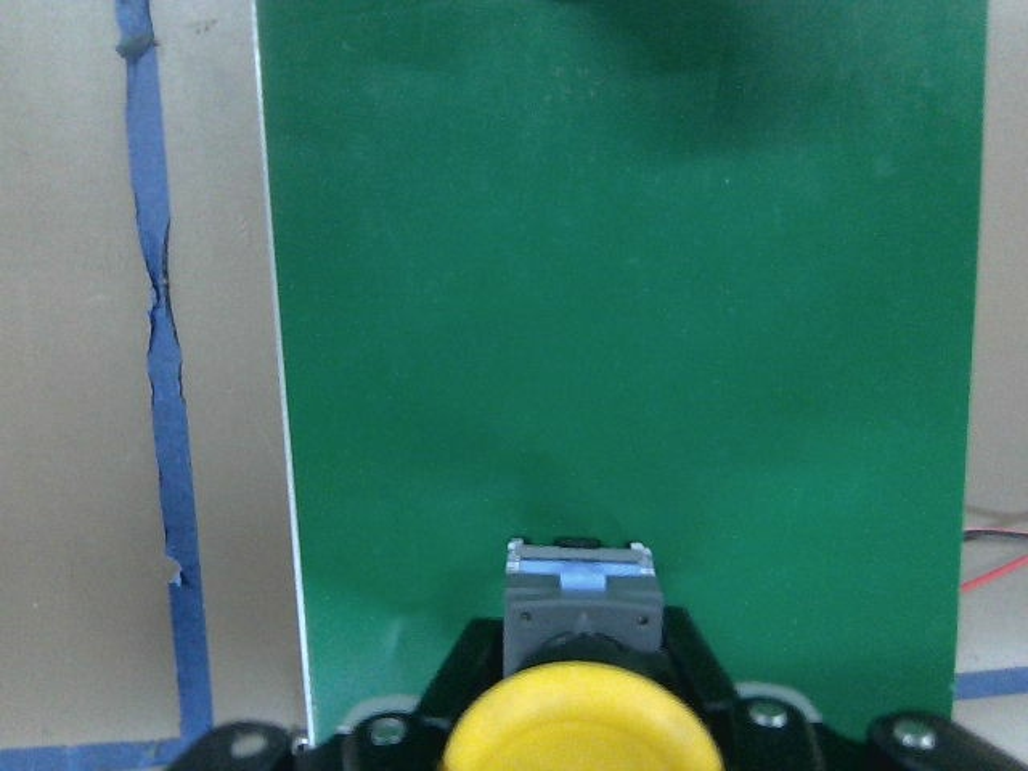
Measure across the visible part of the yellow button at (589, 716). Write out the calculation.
Actual span ≈ 3.4 cm
Endpoints: (461, 716), (696, 716)
Span in pixels = 696 − 461 = 235 px
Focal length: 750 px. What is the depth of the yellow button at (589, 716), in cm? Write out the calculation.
Distance from the camera = focal length × actual span ÷ span in pixels = 750 × 3.4 ÷ 235 = 10.9 cm
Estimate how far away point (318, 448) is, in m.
0.155
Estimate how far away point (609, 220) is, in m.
0.153
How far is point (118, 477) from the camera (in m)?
0.221
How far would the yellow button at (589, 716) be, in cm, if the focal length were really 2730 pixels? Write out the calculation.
Distance from the camera = focal length × actual span ÷ span in pixels = 2730 × 3.4 ÷ 235 = 39.5 cm
